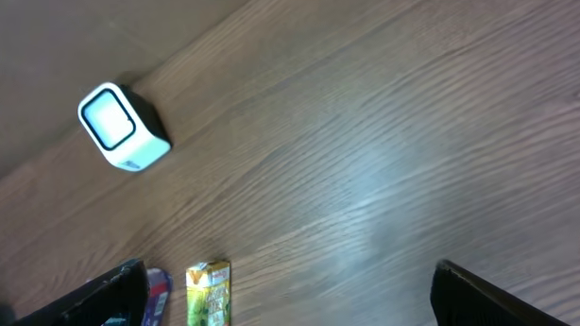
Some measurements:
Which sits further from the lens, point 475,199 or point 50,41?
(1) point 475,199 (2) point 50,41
2
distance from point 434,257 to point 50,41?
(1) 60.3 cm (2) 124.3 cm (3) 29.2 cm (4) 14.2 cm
1
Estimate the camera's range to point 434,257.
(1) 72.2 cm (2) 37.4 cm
2
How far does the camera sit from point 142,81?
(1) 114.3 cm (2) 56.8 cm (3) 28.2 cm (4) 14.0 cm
2
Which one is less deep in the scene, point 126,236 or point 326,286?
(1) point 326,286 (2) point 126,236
1
